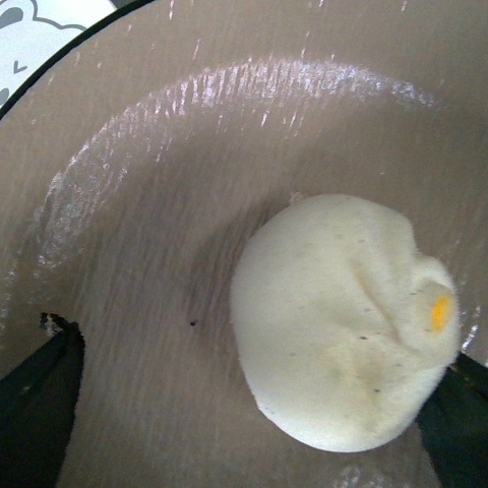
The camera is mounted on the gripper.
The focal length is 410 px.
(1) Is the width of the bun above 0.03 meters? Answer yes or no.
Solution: Yes.
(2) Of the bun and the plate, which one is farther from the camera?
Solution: The plate.
